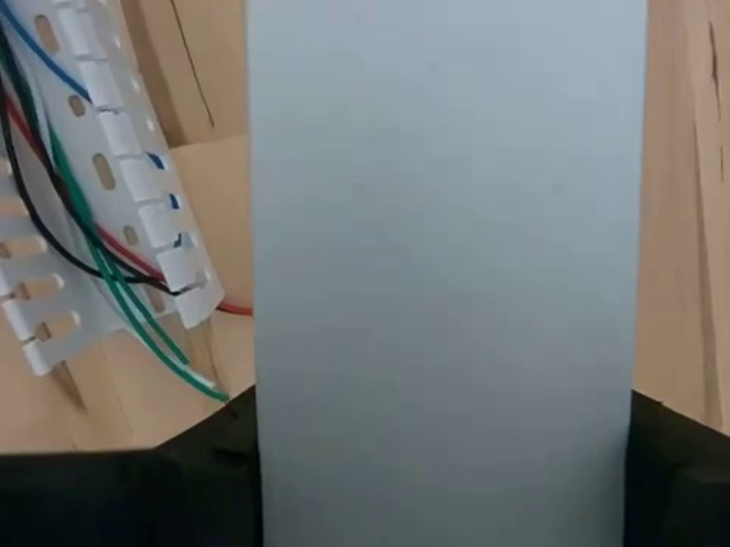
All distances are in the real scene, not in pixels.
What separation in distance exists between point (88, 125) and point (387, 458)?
0.177 meters

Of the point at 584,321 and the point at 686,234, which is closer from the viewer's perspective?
the point at 584,321

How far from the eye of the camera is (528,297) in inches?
2.39

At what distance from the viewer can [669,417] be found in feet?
0.235

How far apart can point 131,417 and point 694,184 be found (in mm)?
258

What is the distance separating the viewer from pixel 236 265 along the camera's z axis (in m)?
0.195

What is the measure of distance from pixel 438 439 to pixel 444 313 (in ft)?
0.054

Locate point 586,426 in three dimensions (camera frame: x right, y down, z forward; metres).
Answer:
(0.029, 0.020, 0.063)

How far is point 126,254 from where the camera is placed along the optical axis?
0.189 meters

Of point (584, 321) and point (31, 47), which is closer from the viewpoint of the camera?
point (584, 321)

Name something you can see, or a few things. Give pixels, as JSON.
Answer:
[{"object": "cables", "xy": [72, 213]}]

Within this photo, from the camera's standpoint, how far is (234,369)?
0.648 feet

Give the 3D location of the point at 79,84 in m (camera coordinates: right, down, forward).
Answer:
(-0.103, -0.068, 0.179)

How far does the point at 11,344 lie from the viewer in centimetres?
19.5

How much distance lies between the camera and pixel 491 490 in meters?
0.064

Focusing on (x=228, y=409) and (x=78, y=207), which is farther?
(x=78, y=207)

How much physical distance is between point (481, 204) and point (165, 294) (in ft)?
0.530

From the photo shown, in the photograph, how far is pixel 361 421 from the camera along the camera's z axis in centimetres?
6.2
